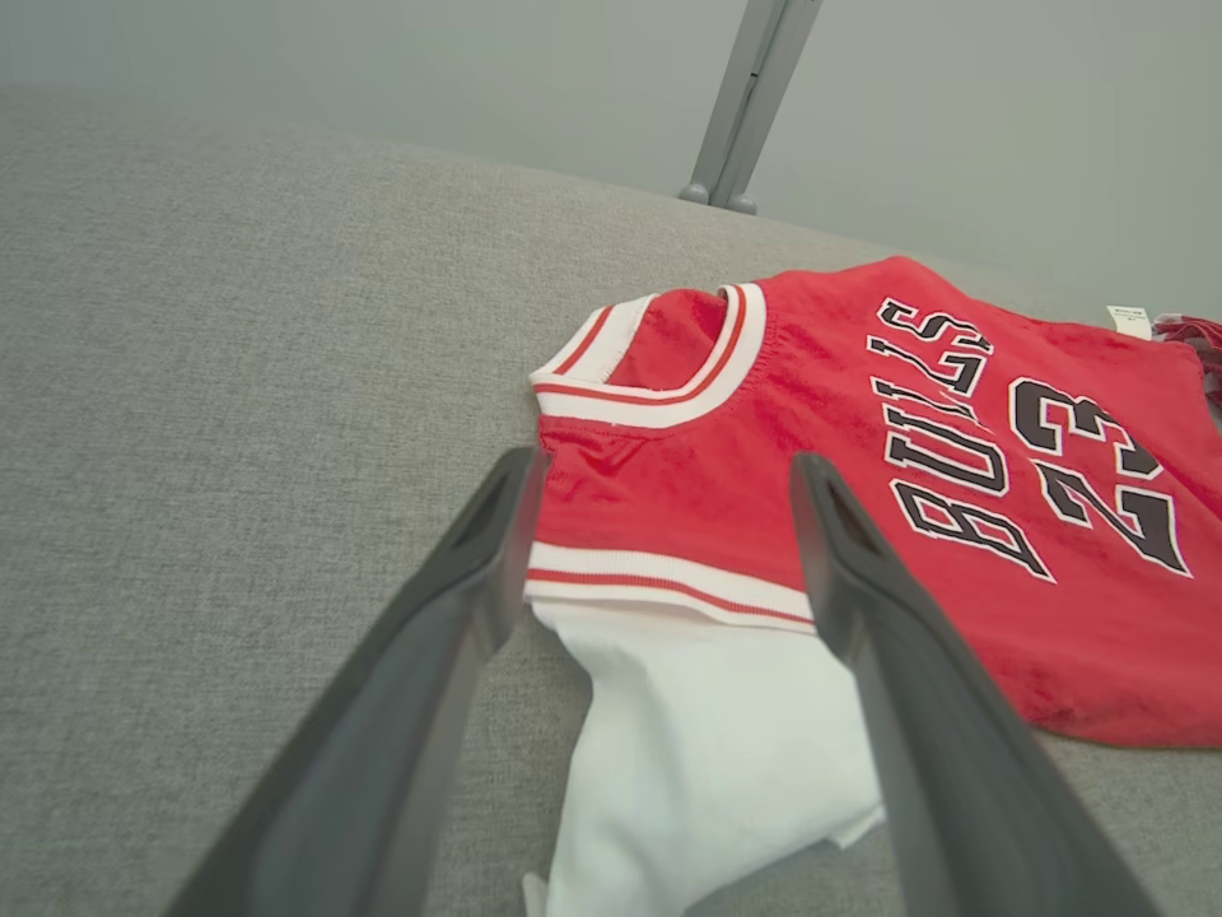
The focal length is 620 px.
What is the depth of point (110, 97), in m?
0.327
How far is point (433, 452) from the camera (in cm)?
20.8
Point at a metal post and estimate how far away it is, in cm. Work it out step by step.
Position in the image: (750, 103)
Opposite edges: (719, 89), (778, 108)
Span in pixels = √((778 - 719)² + (108 - 89)²) = 62 px
Actual span ≈ 7.6 cm
Distance = focal length · actual span / span in pixels = 620 · 7.6 / 62 = 76.0 cm
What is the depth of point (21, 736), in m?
0.130
